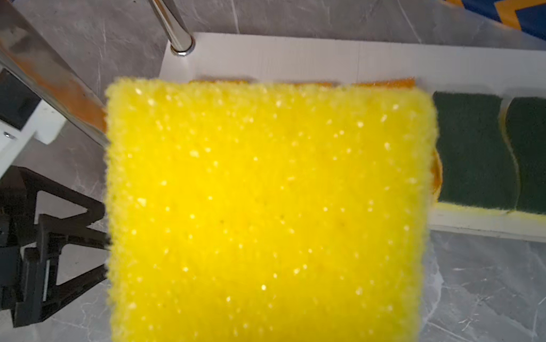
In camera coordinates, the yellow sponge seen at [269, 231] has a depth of 8 cm.
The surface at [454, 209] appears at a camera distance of 34 cm.
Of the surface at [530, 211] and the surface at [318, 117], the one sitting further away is the surface at [530, 211].
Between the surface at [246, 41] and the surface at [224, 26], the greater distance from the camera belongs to the surface at [224, 26].
